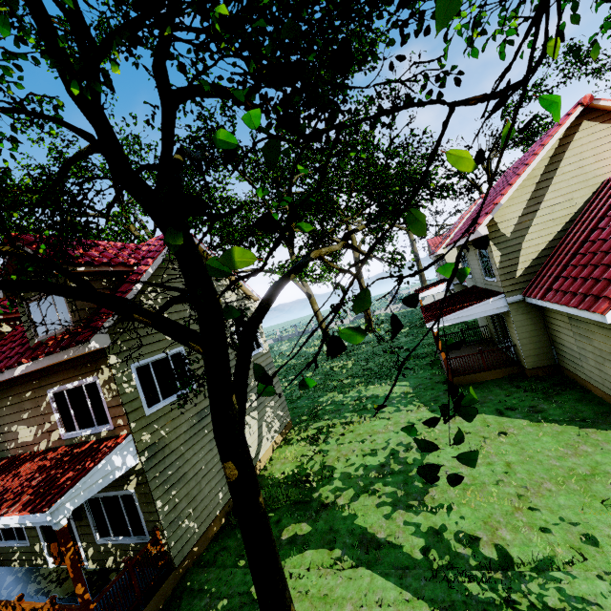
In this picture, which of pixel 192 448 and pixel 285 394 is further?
pixel 285 394

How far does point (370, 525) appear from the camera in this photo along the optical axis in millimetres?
7480

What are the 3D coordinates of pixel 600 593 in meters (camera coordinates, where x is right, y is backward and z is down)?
(4.58, -4.75, 4.48)

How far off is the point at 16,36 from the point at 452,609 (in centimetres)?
1291

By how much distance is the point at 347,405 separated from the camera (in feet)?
50.9

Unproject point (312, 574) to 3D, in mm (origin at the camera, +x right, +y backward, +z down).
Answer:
(155, -6609, 5814)

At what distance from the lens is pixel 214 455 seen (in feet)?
32.0

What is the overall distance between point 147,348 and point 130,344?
534 mm

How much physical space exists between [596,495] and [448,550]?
3.36 metres

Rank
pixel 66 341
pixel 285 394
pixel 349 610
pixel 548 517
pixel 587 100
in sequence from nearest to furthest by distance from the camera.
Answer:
1. pixel 349 610
2. pixel 548 517
3. pixel 66 341
4. pixel 587 100
5. pixel 285 394

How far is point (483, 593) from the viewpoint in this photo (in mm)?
5219

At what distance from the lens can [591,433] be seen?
8.23m

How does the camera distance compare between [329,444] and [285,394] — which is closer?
[329,444]

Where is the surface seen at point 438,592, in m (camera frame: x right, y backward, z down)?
(2.39, -5.48, 5.15)

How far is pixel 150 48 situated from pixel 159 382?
7.84 m

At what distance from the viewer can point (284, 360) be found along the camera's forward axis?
33.8 m

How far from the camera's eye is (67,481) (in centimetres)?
632

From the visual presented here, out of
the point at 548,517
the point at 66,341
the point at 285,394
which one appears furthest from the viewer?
the point at 285,394

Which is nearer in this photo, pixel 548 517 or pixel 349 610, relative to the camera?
pixel 349 610

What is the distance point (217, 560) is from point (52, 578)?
499 centimetres

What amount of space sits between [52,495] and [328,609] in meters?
5.76

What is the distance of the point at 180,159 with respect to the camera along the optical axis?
5.41 meters

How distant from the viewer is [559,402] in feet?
33.2
